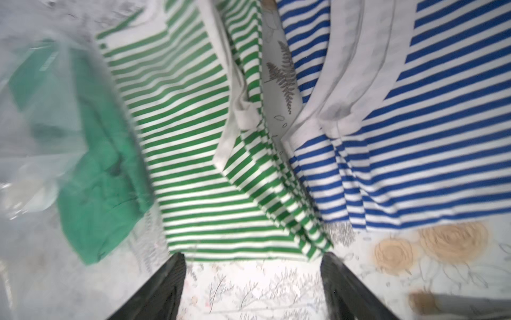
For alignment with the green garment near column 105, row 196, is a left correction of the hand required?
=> Yes.
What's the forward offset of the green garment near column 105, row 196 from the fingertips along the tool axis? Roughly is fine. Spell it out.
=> Twelve centimetres.
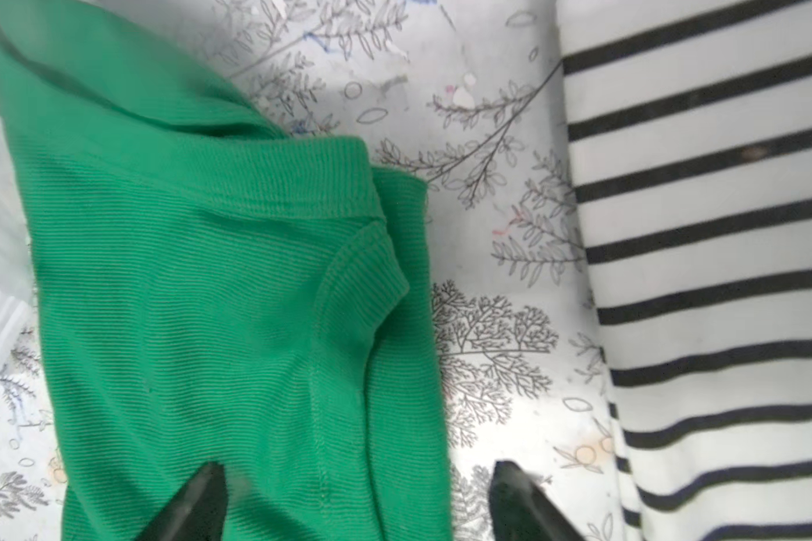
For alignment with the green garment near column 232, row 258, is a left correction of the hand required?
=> Yes.
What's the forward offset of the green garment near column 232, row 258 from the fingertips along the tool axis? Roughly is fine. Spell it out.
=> Six centimetres.
